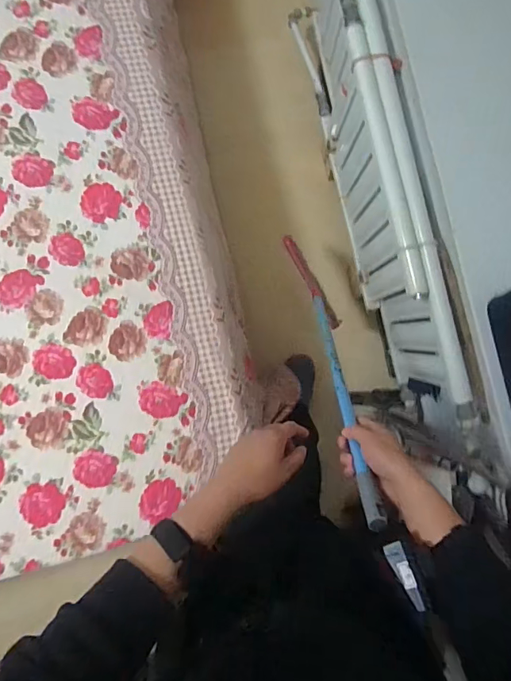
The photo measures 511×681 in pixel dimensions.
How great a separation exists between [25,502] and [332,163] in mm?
1134

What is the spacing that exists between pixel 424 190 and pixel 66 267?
30.55 inches

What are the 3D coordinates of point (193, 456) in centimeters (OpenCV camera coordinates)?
(-12.2, 22.7, 93.9)

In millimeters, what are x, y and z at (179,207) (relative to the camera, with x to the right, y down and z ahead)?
(-160, -288, 949)

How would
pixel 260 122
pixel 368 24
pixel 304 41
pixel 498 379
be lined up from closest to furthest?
1. pixel 498 379
2. pixel 368 24
3. pixel 304 41
4. pixel 260 122

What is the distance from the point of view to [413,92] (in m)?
0.92

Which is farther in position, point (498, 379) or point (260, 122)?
point (260, 122)

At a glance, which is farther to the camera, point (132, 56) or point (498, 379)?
point (132, 56)

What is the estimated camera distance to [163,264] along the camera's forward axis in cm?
94.7

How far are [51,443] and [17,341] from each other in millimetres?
213

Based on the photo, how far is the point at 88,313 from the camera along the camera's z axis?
37.16 inches

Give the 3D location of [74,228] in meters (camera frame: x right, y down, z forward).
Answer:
(-0.374, -0.238, 0.942)

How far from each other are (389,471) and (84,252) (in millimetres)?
730

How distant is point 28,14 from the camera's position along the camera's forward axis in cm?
92.4

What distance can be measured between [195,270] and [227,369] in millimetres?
218

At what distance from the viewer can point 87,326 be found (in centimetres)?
94.2

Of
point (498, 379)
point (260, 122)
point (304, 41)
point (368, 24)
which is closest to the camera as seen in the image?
point (498, 379)

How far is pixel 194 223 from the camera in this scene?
0.95 metres

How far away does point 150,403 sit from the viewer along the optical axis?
94.0cm

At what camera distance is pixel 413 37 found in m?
0.91

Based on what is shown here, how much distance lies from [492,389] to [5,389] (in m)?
0.93

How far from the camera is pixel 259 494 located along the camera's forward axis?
1.707 feet

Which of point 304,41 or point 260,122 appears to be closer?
point 304,41
